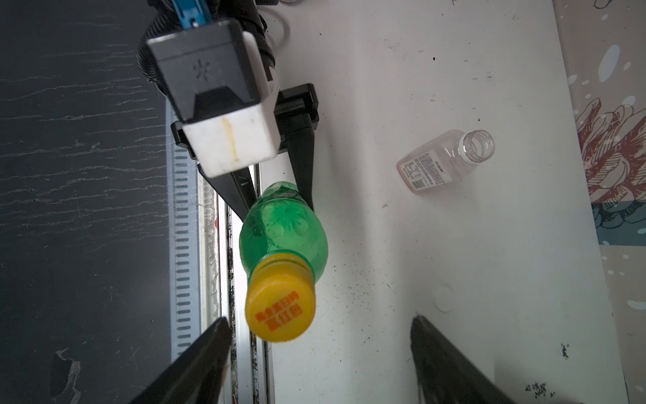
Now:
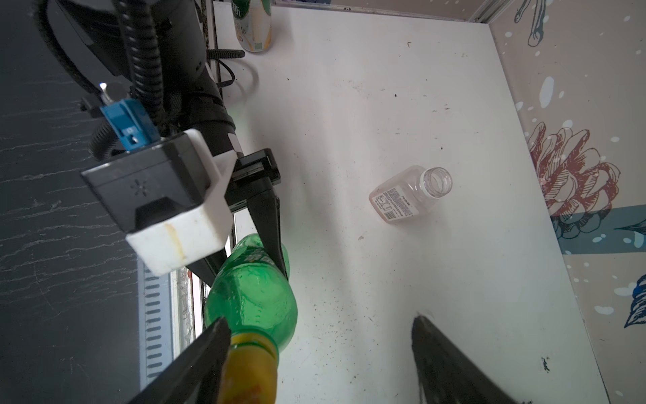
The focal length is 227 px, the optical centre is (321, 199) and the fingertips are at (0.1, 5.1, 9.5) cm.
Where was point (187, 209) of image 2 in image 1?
[245, 105]
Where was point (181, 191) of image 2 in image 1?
[241, 81]
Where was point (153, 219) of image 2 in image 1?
[211, 111]
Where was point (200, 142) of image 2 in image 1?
[254, 48]
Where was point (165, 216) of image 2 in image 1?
[223, 110]
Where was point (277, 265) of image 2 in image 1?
[309, 205]
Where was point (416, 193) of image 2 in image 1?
[451, 158]
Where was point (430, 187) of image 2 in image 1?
[470, 150]
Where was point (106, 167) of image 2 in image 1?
[171, 39]
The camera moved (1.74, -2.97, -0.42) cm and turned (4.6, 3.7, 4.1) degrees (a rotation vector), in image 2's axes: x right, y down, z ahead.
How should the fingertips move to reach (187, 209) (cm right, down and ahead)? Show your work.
Match in image 1: (245, 105)
Lens distortion: small, but non-square pixels can throw off triangulation
Estimated depth ≈ 8.9 cm
Right of the camera = (x - centre x) · depth / focal length = (187 - 321) · 8.9 / 227 = -5.3 cm
Down from the camera = (y - centre y) · depth / focal length = (209 - 199) · 8.9 / 227 = 0.4 cm
From the fingertips = (right, down, depth) - fingertips = (-5.3, 0.4, 8.9) - (0.1, 5.1, 9.5) = (-5.4, -4.7, -0.6) cm
Is that point where the fingertips would close? no
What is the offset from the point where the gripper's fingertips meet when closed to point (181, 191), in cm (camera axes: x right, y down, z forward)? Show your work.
Match in image 1: (241, 81)
Lens distortion: small, but non-square pixels can throw off triangulation
Estimated depth ≈ 8.7 cm
Right of the camera = (x - centre x) · depth / focal length = (181 - 321) · 8.7 / 227 = -5.4 cm
Down from the camera = (y - centre y) · depth / focal length = (191 - 199) · 8.7 / 227 = -0.3 cm
From the fingertips = (right, down, depth) - fingertips = (-5.4, -0.3, 8.7) - (0.1, 5.1, 9.5) = (-5.5, -5.4, -0.8) cm
Is that point where the fingertips would close? no
